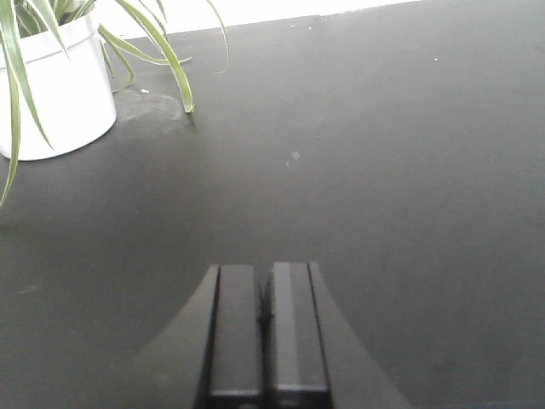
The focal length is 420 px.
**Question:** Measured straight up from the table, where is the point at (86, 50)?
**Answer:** 10.0 cm

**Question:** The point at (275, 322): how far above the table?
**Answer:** 14.4 cm

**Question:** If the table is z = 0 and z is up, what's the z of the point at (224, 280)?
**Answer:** 14.0 cm

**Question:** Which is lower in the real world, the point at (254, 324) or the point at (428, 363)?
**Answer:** The point at (428, 363)

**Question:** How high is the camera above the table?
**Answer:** 22.4 cm

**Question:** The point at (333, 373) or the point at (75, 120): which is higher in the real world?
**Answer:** The point at (333, 373)

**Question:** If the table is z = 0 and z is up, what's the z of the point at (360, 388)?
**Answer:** 15.2 cm

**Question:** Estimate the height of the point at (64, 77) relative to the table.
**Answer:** 8.4 cm

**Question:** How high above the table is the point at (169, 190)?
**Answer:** 0.0 cm

